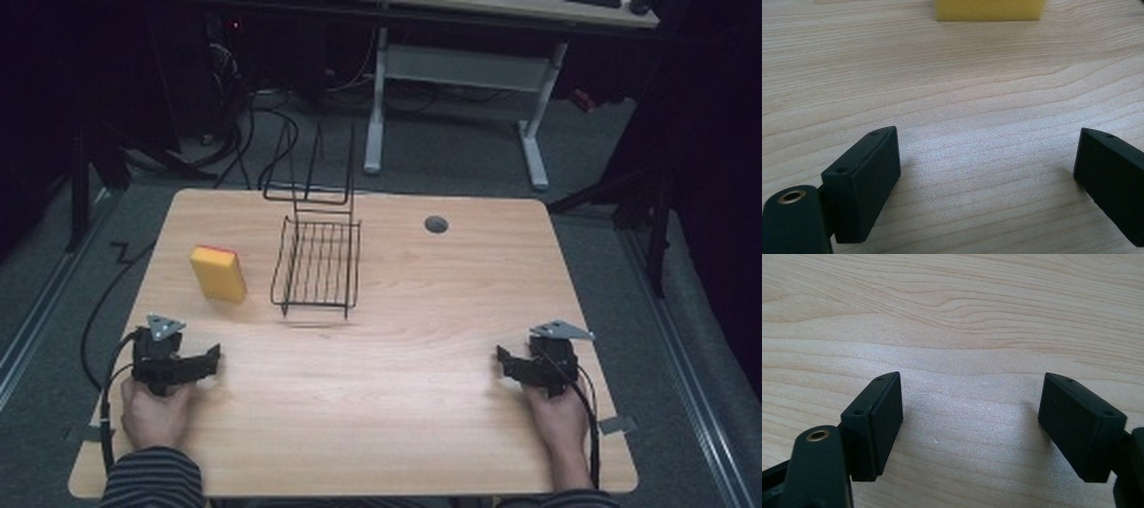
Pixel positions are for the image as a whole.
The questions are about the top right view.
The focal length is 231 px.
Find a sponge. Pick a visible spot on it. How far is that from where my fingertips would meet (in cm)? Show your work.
Where the fingertips would meet: pixel (985, 140), depth ≈ 11.2 cm
Sponge: pixel (989, 10), depth ≈ 14.5 cm
Ahead = object depth − fingertip depth = 14.5 − 11.2 = 3.3 cm
Right of the fingertips ≈ 0.6 cm
Down from the fingertips ≈ -8.1 cm
Total distance = √(ahead² + right² + down²) = √(3.3² + 0.6² + (-8.1)²) = 8.8 cm
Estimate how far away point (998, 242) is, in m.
0.09
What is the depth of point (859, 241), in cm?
6.5
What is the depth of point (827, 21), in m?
0.15
